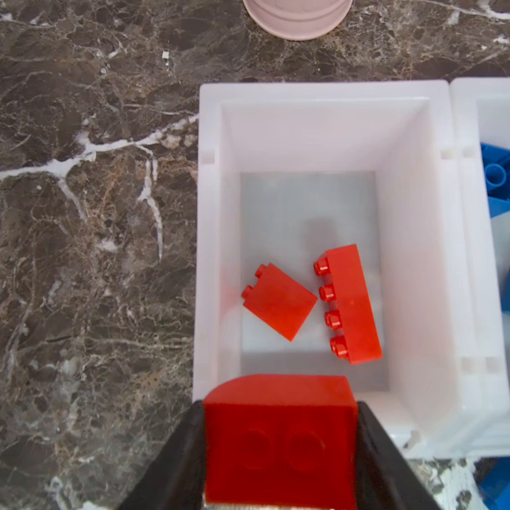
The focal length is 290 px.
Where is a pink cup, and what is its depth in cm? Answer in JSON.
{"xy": [298, 20], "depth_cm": 21.4}
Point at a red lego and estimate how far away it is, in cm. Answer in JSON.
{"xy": [355, 344], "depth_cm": 16.5}
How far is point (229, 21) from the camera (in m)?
0.232
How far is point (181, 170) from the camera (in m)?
0.215
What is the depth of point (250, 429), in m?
0.069
